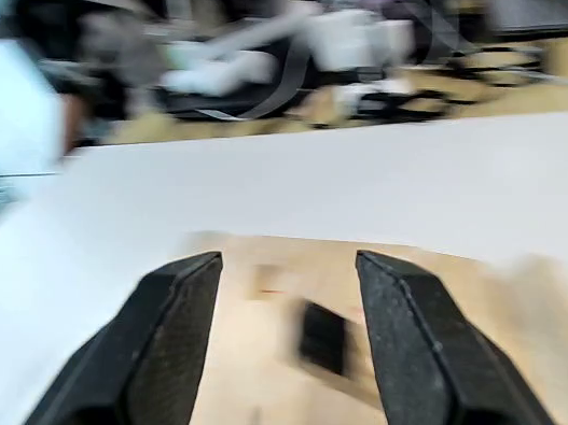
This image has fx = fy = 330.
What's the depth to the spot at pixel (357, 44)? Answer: 54.7 cm
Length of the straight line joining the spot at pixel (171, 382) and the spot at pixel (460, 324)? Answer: 5.8 cm
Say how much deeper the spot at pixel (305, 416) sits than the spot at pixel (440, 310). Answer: 10.8 cm
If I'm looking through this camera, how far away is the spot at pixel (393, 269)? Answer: 7.7 cm
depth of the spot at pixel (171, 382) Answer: 6.4 cm
